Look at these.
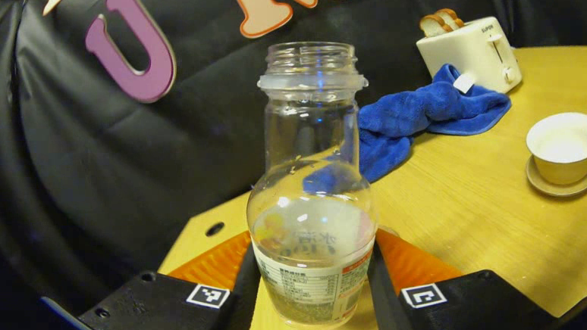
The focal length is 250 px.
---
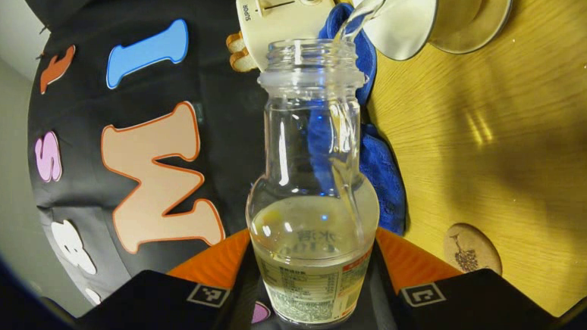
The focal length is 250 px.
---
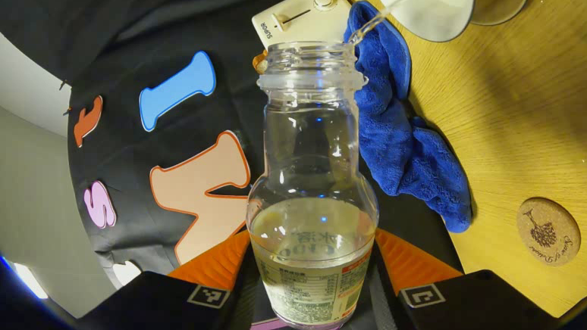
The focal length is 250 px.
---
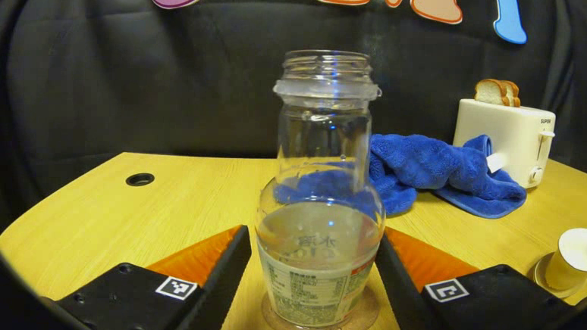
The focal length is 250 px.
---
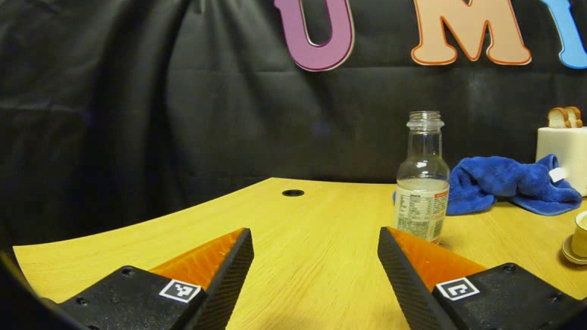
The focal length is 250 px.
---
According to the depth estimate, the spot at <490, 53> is 38.7 cm from the camera.
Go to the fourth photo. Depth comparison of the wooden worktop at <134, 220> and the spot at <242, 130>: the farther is the spot at <242, 130>.
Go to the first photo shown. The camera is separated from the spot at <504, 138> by 23.1 cm.
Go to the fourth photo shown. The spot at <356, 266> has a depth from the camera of 9.8 cm.
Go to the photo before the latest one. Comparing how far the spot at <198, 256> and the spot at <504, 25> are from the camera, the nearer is the spot at <198, 256>.
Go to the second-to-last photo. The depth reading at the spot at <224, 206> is 29.1 cm.
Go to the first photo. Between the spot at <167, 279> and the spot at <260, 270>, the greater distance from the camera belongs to the spot at <260, 270>.
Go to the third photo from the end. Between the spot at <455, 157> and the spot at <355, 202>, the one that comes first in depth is the spot at <355, 202>.
